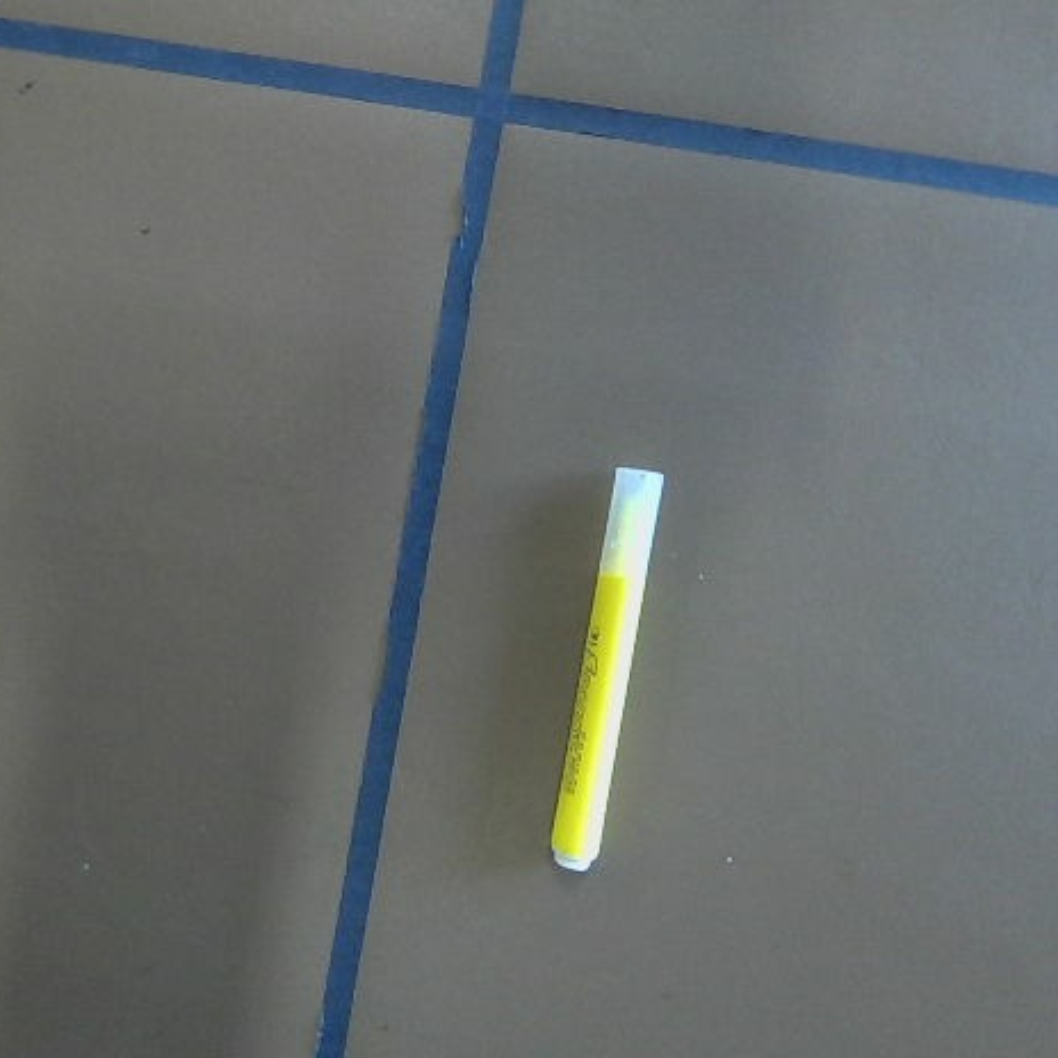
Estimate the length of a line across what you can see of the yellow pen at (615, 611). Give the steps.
Physical size ~ 13.3 cm
Endpoints: (571, 869), (640, 470)
Size in the image = sqrt((640 - 571)**2 + (869 - 470)**2) = 405 px
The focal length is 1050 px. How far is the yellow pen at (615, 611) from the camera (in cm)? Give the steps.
Depth = focal length * physical size / size in the image = 1050 * 13.3 / 405 = 34.5 cm
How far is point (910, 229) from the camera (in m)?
0.351
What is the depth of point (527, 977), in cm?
35.7
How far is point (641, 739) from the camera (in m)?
0.355
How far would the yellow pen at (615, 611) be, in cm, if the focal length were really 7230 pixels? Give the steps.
Depth = focal length * physical size / size in the image = 7230 * 13.3 / 405 = 237.4 cm
